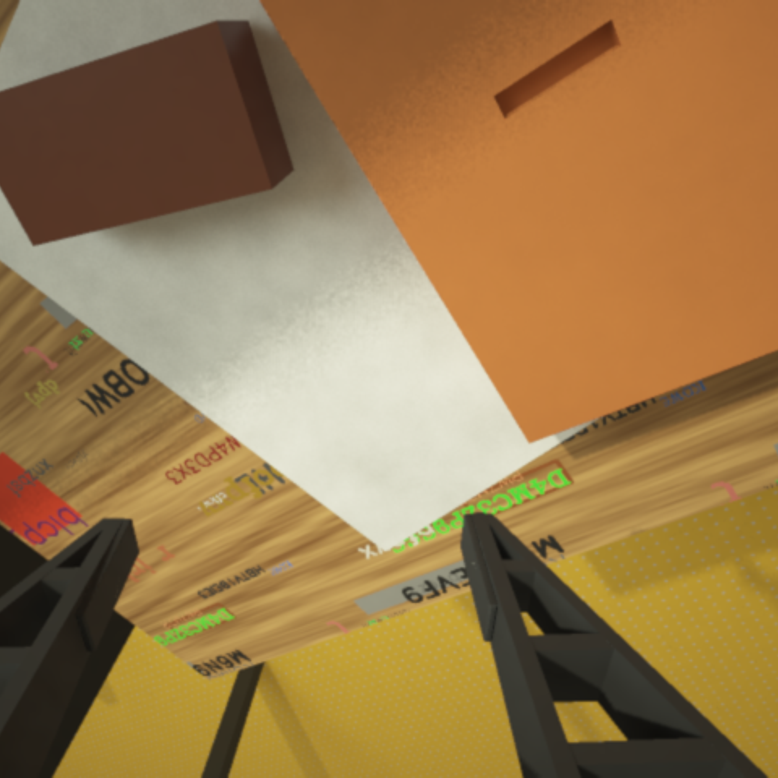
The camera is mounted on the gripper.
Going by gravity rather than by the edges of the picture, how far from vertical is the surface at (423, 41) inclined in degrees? 90°.
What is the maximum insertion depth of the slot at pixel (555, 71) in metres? 0.005 m.
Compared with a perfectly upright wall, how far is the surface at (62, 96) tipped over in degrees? 90°.
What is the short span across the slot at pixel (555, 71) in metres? 0.006 m.
